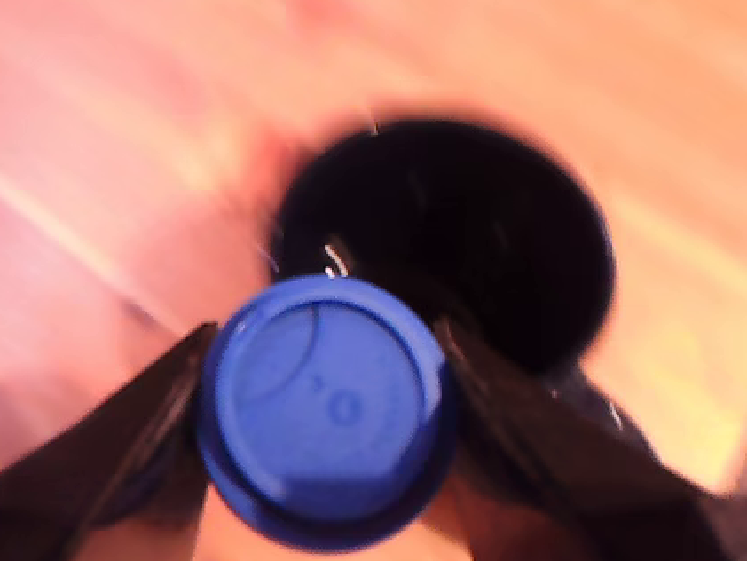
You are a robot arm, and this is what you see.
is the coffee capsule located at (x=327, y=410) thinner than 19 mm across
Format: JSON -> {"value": false}
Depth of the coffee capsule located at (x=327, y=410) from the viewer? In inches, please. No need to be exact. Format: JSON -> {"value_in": 4}
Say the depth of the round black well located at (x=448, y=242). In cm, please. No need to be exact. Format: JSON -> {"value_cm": 24}
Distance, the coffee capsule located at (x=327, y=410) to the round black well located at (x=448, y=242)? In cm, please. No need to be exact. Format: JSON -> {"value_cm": 14}
